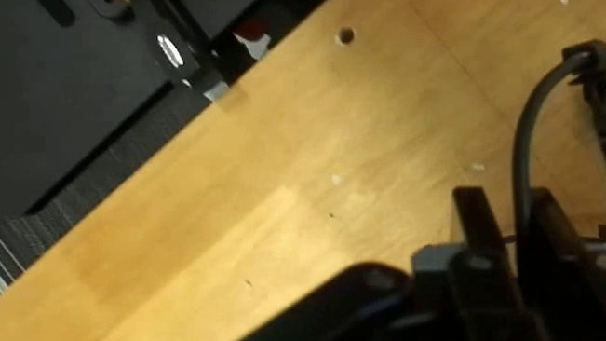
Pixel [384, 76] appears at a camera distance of 39.9 centimeters.
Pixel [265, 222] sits 42.4 centimeters from the camera.
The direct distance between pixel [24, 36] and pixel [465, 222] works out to 41.1 centimeters.
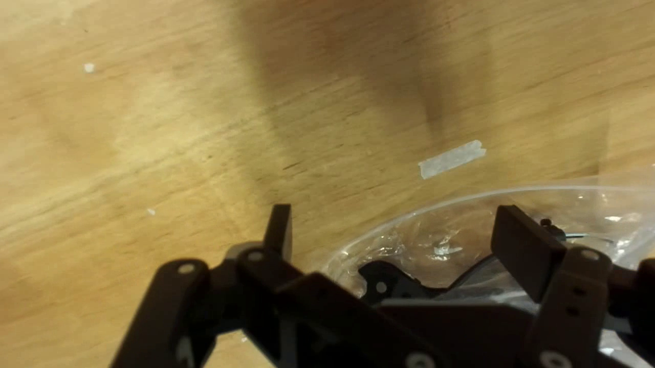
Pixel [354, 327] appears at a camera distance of 7.8 centimeters.
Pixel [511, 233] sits 14.7 centimeters from the camera.
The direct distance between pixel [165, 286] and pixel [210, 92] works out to 13.3 centimeters.
